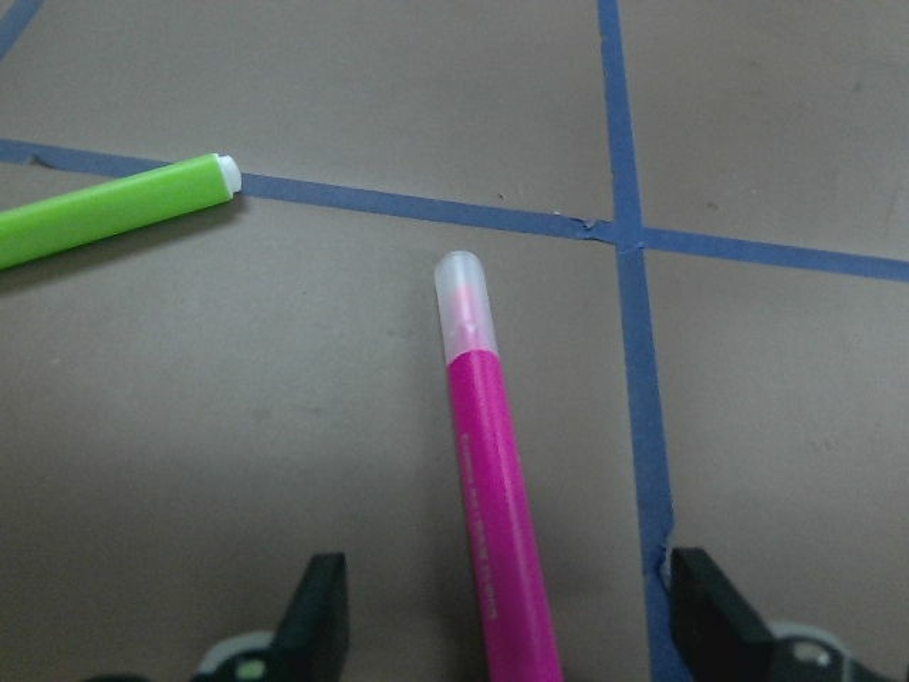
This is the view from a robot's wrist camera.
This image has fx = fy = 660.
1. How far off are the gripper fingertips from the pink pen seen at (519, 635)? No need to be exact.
16mm
